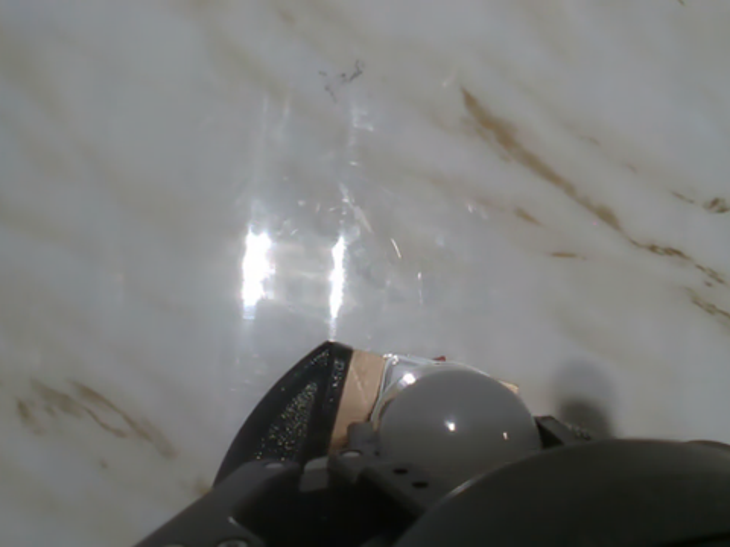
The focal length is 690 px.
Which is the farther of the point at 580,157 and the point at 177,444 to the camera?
the point at 580,157

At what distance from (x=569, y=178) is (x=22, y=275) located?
257 mm

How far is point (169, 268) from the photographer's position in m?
0.31

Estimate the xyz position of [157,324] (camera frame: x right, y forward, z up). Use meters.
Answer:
(-0.094, 0.309, -0.023)

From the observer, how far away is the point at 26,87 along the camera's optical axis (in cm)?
32.0

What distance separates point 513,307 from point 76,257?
7.94 inches

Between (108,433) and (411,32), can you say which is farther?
(411,32)

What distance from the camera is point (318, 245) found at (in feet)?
1.04

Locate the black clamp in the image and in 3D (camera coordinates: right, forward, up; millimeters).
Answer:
[292, 411], at (-29, 275, -55)

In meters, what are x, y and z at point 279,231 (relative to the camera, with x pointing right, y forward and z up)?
(-0.040, 0.318, 0.019)

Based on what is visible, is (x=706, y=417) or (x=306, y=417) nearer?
(x=306, y=417)

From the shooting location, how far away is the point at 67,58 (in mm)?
323

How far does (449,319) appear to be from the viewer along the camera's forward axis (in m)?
0.32

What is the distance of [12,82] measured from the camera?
32.0 centimetres

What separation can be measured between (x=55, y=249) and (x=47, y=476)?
0.10 m

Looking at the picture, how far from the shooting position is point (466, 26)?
33.5 centimetres

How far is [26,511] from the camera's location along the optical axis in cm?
29.5

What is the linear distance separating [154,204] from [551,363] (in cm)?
19.7

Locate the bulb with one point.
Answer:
(452, 429)

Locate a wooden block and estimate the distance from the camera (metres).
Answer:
[368, 389], 0.278 metres
